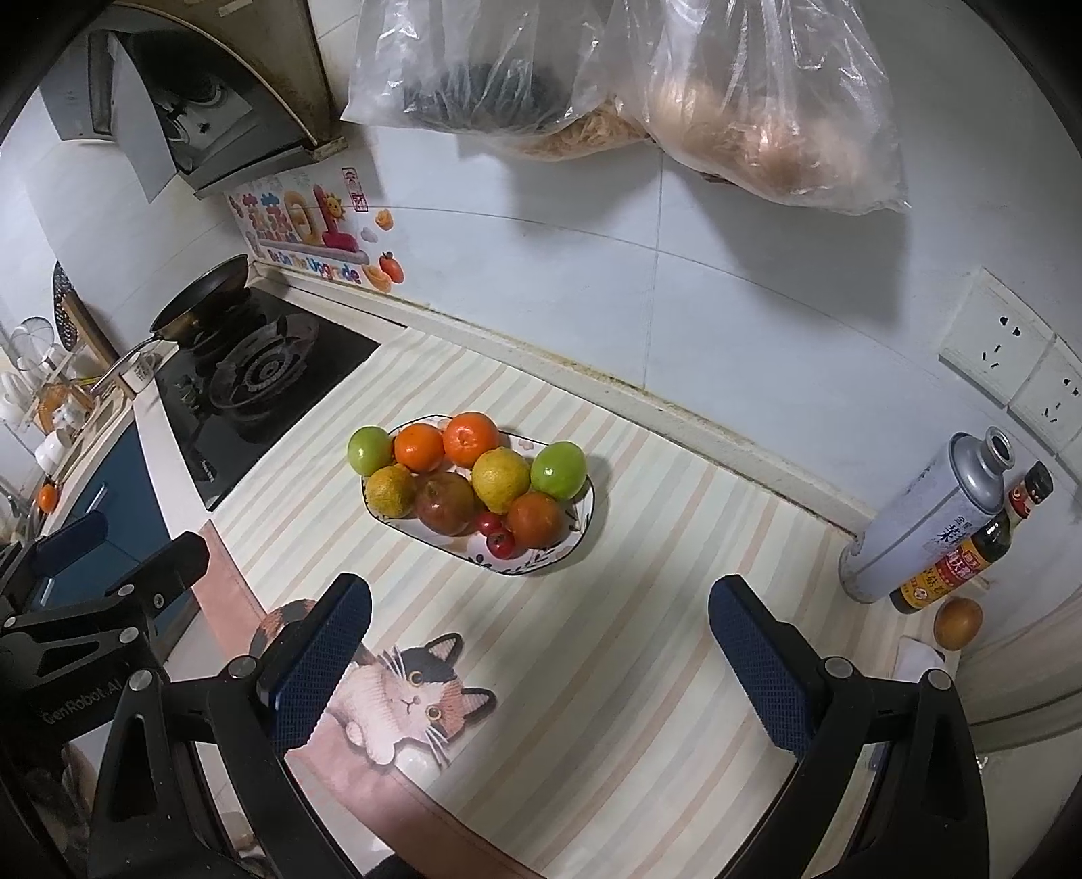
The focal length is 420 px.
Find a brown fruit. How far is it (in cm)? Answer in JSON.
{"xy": [535, 517], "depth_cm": 38.7}
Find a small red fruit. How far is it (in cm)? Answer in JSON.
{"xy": [501, 544], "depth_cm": 39.8}
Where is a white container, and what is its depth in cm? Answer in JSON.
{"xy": [869, 562], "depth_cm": 31.0}
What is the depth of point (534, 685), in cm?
34.8
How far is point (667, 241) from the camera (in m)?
0.314
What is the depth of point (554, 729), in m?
0.322
